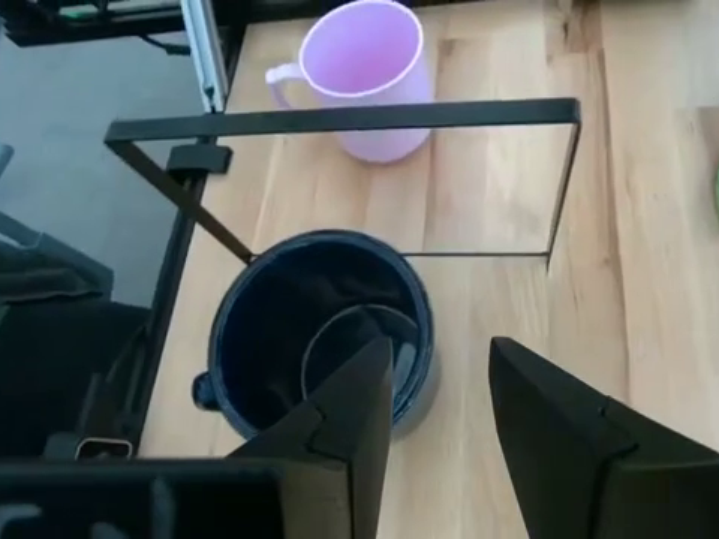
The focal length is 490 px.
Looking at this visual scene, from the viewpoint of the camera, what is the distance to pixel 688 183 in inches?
12.78

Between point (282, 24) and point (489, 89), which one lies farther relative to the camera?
point (282, 24)

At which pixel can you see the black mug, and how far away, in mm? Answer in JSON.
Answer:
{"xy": [325, 330], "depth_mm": 283}

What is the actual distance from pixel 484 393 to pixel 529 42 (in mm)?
307

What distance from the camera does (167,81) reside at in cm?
170.7

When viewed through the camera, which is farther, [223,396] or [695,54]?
[695,54]

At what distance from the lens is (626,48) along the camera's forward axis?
37.7 cm

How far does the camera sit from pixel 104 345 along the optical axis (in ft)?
2.119

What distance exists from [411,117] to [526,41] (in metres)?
0.290

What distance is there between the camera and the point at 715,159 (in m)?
0.325

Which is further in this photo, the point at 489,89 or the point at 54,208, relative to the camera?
the point at 54,208

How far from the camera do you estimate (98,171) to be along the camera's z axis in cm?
163.2

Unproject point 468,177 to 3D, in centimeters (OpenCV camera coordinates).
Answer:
(8.5, -7.2, 37.5)

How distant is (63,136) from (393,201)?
174.4cm

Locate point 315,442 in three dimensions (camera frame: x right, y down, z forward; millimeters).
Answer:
(-6, 22, 63)

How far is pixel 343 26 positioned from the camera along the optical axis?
1.144 ft

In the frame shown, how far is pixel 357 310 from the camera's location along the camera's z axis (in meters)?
0.280

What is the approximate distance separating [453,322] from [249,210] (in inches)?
8.32
